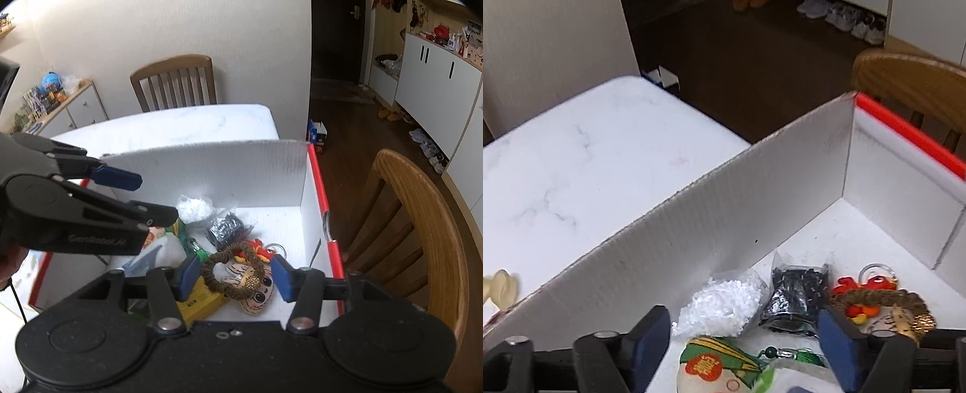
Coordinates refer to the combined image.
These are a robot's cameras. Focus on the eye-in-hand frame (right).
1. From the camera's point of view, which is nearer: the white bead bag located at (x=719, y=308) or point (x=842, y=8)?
Closer: the white bead bag located at (x=719, y=308)
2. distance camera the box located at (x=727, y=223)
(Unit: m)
Close to 0.253 m.
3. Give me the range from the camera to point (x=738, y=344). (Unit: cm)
It's 26.4 cm away.
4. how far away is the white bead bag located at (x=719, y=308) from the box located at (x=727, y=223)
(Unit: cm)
It's about 5.4 cm.
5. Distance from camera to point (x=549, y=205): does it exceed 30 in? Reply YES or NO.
NO
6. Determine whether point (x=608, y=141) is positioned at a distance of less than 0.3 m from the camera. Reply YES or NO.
NO
